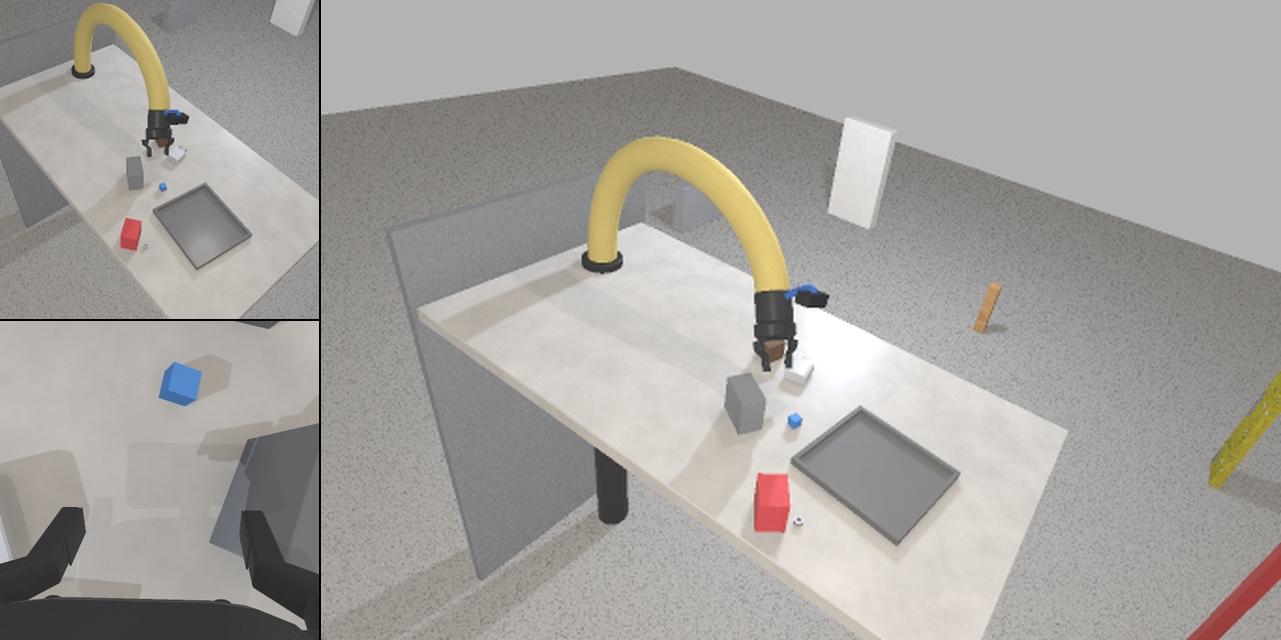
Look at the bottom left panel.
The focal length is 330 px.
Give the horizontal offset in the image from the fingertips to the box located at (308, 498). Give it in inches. It's 2.5 inches right.
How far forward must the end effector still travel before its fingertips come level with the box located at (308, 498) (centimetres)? 1.9 centimetres in the pointing direction.
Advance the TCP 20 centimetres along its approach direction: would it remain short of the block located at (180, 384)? No
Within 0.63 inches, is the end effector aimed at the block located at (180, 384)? No
